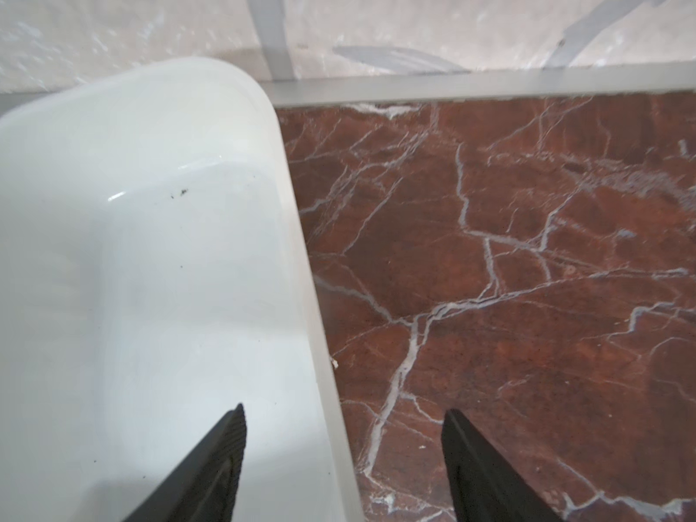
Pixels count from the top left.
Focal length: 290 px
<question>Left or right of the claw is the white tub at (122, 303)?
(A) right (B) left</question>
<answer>B</answer>
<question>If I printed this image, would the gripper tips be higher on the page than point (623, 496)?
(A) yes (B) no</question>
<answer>A</answer>
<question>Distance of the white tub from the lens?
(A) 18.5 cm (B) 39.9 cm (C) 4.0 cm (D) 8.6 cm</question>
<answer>A</answer>
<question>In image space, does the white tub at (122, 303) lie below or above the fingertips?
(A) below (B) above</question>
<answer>B</answer>
